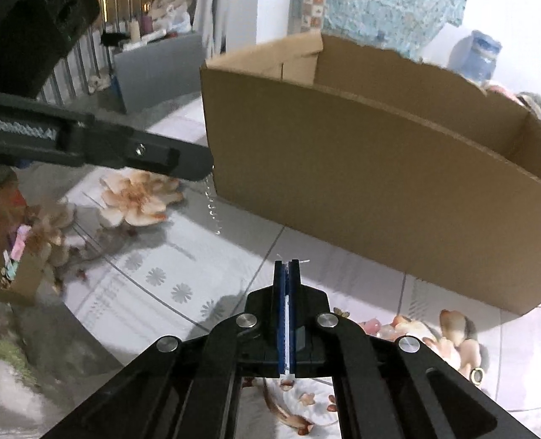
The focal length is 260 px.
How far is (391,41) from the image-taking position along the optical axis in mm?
1506

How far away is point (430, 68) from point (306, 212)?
0.243m

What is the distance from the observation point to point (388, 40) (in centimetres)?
151.3

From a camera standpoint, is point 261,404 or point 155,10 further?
point 155,10

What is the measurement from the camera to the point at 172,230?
0.658ft

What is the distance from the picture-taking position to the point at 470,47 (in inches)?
43.99

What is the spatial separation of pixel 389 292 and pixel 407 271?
24 millimetres

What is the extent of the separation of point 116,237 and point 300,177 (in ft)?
0.522

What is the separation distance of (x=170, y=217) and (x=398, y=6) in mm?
2184

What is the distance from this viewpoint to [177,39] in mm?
1169

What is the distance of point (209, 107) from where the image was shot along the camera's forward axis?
164mm

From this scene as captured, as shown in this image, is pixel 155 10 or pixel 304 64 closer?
pixel 304 64

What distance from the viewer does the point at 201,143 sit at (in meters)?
0.281

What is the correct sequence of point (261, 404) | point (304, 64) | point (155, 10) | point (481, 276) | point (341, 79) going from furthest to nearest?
point (155, 10), point (341, 79), point (304, 64), point (481, 276), point (261, 404)

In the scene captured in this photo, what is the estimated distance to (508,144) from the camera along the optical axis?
0.220 m

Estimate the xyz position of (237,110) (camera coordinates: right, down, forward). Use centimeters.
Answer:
(-2.2, -6.9, 15.3)

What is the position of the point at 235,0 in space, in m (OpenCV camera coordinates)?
(-0.279, -1.506, 1.303)
